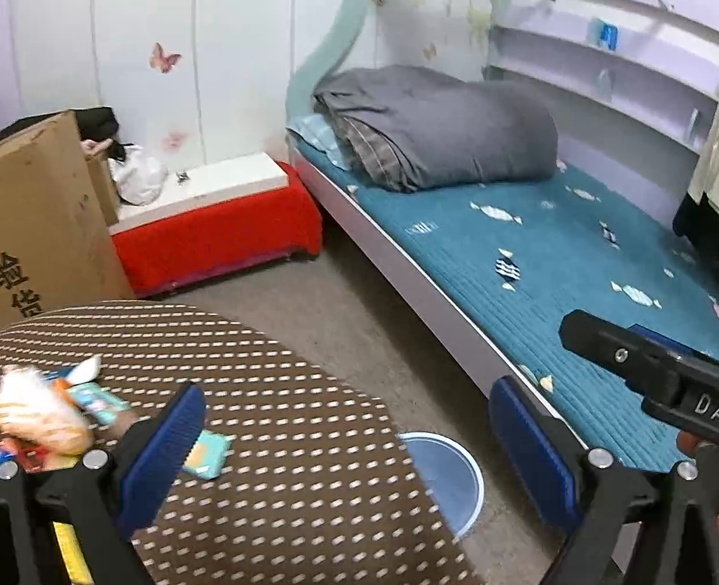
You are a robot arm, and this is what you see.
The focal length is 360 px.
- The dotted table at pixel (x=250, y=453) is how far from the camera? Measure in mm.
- 211 mm
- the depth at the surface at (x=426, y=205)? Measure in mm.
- 1043 mm
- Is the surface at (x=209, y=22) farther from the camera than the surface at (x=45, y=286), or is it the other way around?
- the surface at (x=209, y=22)
